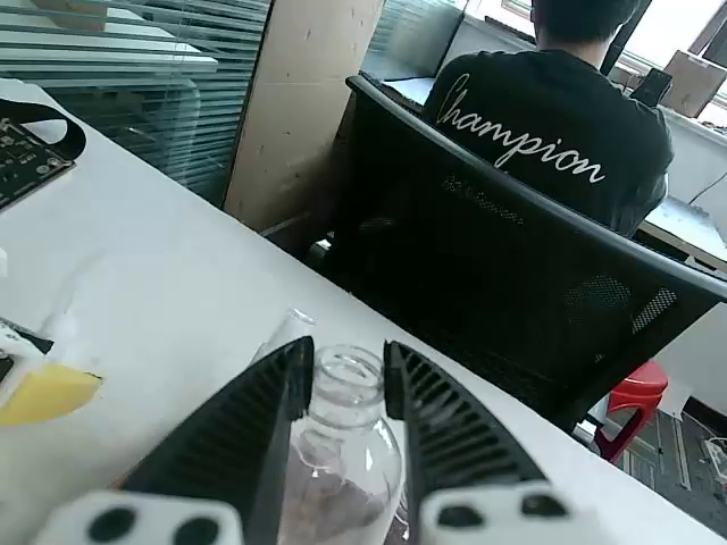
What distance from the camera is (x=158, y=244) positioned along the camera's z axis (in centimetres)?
52.7

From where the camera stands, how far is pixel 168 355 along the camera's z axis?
42.5cm

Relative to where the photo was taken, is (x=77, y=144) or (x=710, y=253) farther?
(x=710, y=253)

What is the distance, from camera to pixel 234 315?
0.49m

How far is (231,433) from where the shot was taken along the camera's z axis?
9.4 cm

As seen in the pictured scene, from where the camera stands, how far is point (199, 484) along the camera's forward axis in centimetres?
8.2

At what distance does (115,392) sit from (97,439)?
0.04m

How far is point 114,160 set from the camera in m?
0.62

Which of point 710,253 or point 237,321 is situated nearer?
point 237,321

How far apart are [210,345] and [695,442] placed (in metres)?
2.19

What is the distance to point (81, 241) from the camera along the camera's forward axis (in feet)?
1.60

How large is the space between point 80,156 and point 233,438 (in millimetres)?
611

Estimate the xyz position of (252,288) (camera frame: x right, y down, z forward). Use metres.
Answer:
(-0.108, 0.020, 0.527)

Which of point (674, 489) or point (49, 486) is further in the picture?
point (674, 489)

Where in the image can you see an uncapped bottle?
(342, 455)

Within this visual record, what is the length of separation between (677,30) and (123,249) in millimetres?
2071

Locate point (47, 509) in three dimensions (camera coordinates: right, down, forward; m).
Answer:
(-0.182, 0.140, 0.302)

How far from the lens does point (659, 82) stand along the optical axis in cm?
154.9
